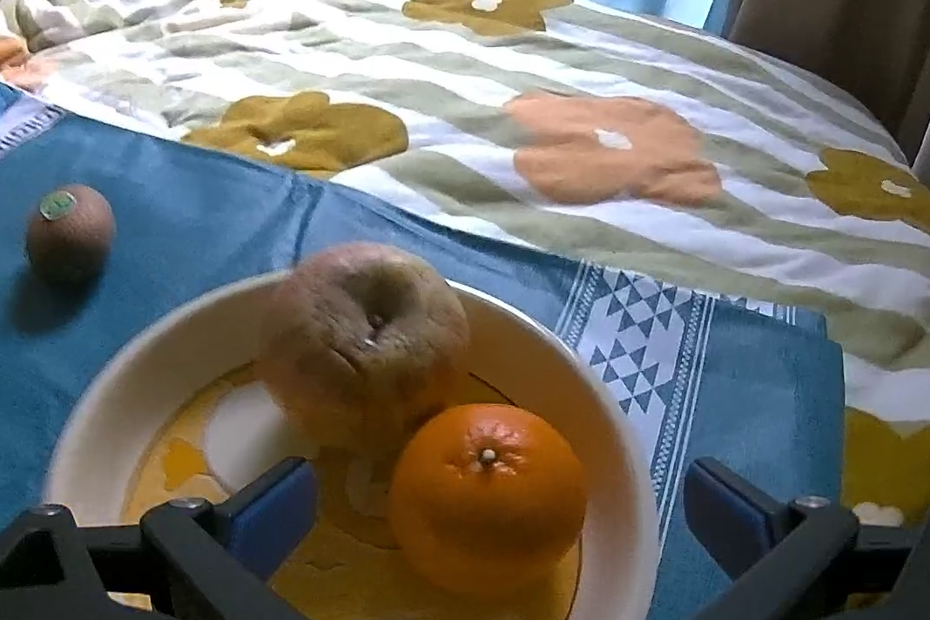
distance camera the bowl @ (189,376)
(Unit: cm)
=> 23.5
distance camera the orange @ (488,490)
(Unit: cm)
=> 17.9
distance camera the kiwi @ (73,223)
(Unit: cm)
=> 26.5
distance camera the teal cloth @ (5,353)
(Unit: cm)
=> 24.5
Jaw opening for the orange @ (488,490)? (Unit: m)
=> 0.059
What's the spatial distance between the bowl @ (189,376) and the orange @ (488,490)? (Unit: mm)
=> 134
